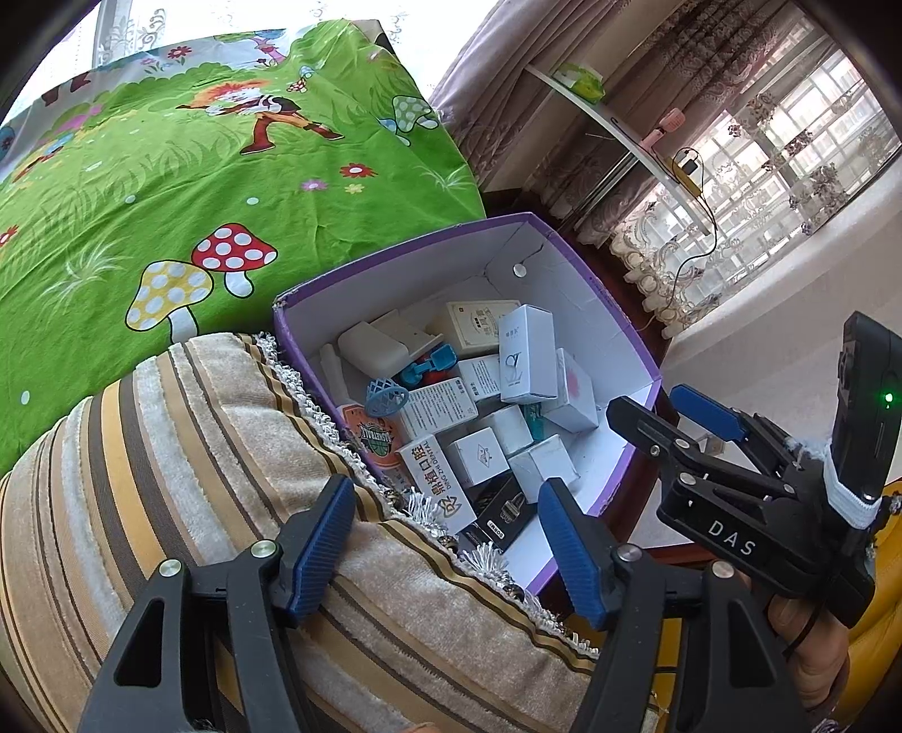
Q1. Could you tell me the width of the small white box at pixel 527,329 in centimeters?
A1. 5.1 cm

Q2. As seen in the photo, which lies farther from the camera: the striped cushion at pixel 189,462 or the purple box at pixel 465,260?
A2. the purple box

